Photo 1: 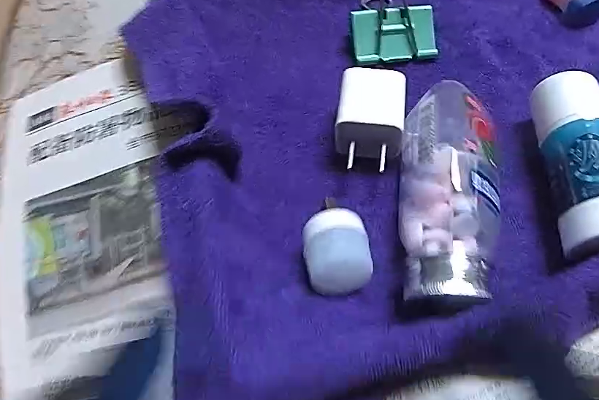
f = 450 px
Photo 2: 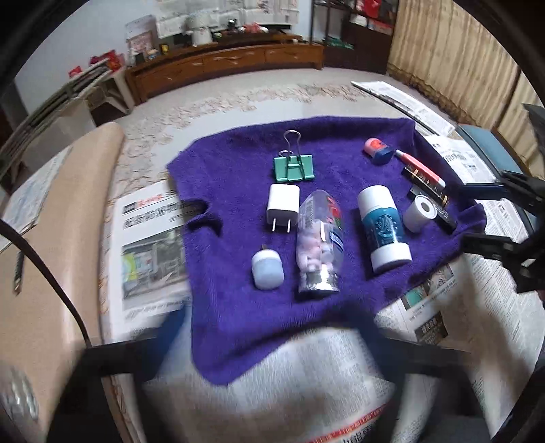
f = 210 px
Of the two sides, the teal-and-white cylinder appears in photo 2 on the right.
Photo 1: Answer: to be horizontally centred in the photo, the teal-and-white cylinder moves left.
